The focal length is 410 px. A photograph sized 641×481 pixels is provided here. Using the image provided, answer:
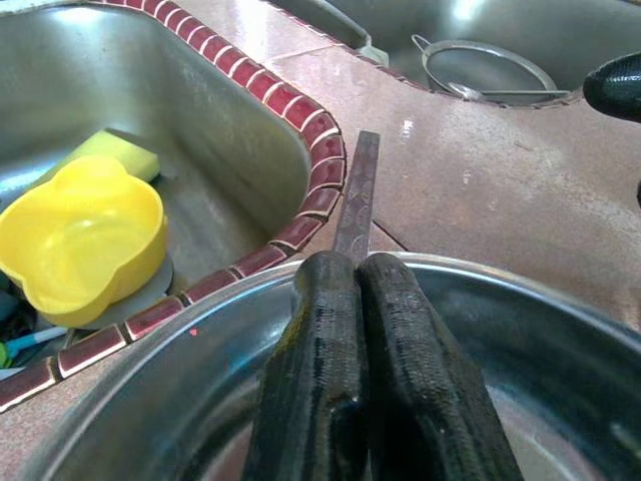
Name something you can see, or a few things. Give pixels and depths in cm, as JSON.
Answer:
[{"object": "utensil", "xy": [358, 191], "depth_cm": 16.6}]

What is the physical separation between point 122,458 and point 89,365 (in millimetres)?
60

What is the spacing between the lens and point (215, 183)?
14.18 inches

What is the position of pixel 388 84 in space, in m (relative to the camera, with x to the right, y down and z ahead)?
(0.040, -0.096, 0.250)

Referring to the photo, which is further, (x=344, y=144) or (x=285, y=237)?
(x=344, y=144)

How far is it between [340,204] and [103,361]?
103mm

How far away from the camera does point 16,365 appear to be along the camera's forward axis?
277 mm

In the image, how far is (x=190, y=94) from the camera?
0.319m

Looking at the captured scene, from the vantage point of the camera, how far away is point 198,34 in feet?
0.945

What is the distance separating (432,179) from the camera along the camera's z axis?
188mm

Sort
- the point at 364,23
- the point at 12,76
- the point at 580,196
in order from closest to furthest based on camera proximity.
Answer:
the point at 580,196, the point at 12,76, the point at 364,23

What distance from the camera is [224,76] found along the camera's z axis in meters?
0.266

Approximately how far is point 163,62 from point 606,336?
35.3 cm

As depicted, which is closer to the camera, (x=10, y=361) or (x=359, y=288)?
(x=359, y=288)

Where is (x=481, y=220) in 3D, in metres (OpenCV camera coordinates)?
(0.067, -0.007, 0.171)

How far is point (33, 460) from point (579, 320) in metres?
0.117

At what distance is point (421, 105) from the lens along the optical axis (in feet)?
0.771

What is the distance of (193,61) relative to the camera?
0.959ft
